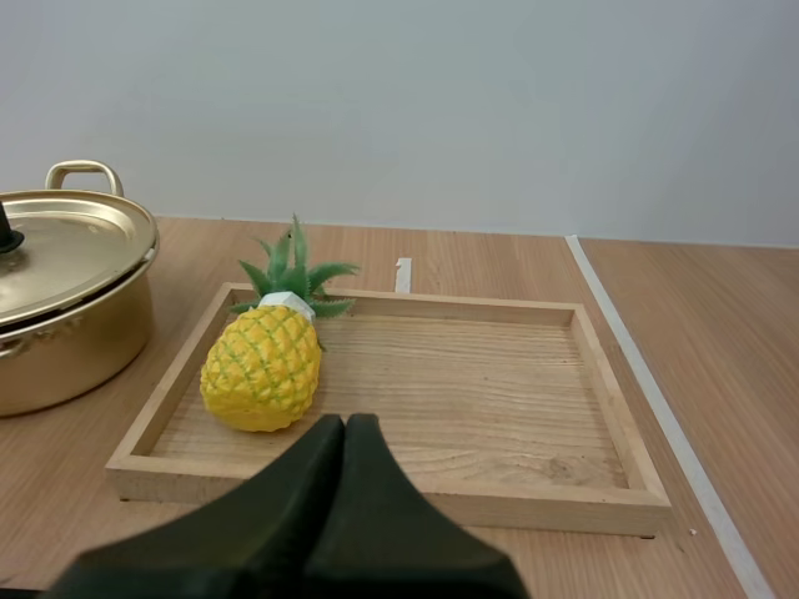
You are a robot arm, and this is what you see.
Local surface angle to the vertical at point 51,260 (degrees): 83
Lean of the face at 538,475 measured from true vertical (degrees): 89
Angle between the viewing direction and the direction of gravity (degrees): 55
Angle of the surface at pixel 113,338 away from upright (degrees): 11
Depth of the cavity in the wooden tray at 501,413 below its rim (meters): 0.016
